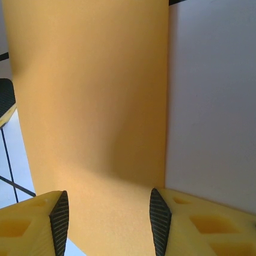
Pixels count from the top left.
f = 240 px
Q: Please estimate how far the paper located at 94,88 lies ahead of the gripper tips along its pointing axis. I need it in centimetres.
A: 2.4 cm
